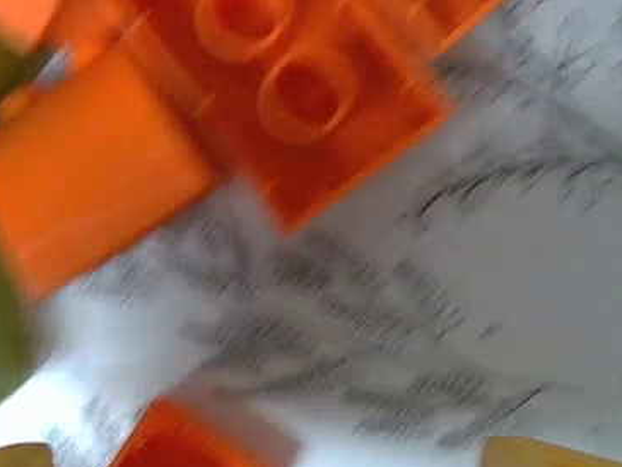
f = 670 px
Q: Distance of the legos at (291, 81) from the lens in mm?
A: About 102mm.
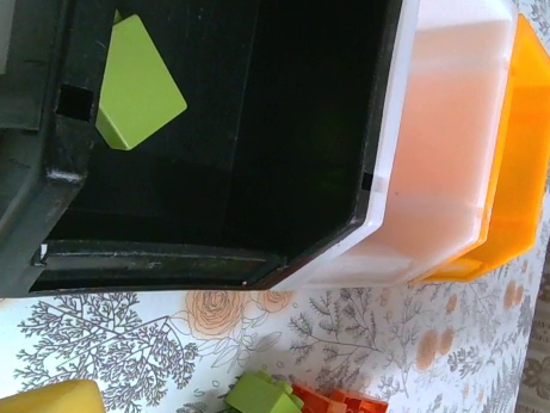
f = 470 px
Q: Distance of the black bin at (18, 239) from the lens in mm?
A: About 119mm.
